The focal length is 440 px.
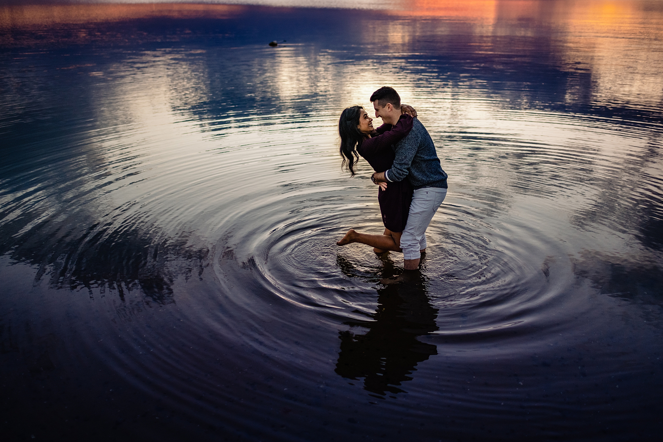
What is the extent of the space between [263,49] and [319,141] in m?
29.7

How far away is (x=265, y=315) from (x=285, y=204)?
297 centimetres

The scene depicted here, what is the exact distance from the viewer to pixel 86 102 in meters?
15.7

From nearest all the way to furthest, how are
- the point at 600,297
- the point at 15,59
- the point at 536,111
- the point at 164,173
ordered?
1. the point at 600,297
2. the point at 164,173
3. the point at 536,111
4. the point at 15,59

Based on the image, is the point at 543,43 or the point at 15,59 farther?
the point at 543,43

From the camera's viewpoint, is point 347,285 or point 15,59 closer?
point 347,285

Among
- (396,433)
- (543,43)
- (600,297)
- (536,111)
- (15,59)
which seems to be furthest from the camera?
(543,43)

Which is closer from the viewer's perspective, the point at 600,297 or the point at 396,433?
the point at 396,433

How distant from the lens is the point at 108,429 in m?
3.13

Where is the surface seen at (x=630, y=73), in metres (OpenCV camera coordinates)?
(13.42, -6.63, 19.64)

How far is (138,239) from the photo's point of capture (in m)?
6.04

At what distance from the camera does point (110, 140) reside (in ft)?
36.0

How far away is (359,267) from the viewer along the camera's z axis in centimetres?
538

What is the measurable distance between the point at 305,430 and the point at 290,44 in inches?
1713

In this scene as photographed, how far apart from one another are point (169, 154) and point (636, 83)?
17948 millimetres

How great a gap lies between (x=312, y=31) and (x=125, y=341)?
6373 centimetres

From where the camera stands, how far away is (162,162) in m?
9.35

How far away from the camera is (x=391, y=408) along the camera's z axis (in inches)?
131

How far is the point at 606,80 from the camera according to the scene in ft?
59.8

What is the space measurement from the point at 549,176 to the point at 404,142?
4.88 m

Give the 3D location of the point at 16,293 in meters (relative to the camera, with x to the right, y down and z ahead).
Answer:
(-3.48, 0.80, 4.83)

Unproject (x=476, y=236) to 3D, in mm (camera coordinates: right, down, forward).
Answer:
(1963, 215, 5926)

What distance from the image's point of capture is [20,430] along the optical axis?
3133mm
